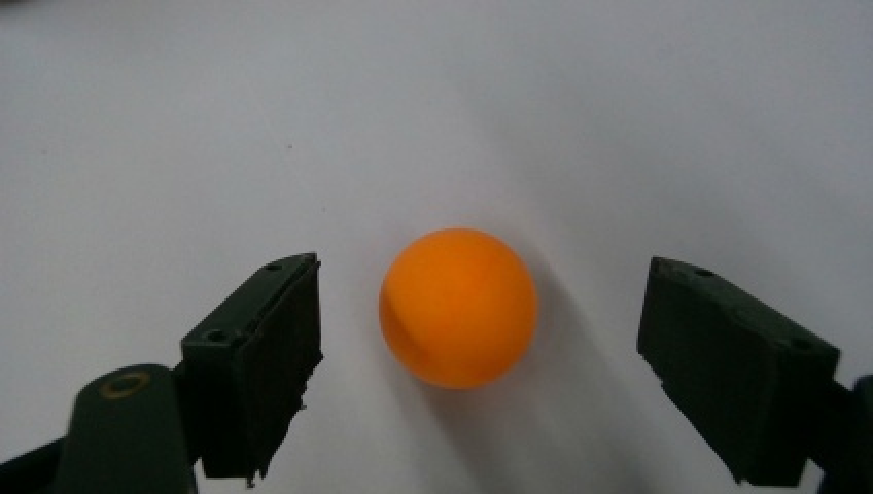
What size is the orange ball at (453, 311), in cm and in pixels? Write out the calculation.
Physical size ≈ 3.8 cm
Endpoints: (402, 363), (514, 251)
Size in the image = √((514 - 402)² + (363 - 251)²) = 158 px
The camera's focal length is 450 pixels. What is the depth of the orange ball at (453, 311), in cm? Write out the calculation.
Depth = focal length × physical size / size in the image = 450 × 3.8 / 158 = 10.8 cm
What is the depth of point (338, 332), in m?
0.14
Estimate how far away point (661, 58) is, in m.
0.16
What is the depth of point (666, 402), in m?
0.12
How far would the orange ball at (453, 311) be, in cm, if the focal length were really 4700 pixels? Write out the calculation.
Depth = focal length × physical size / size in the image = 4700 × 3.8 / 158 = 113.0 cm
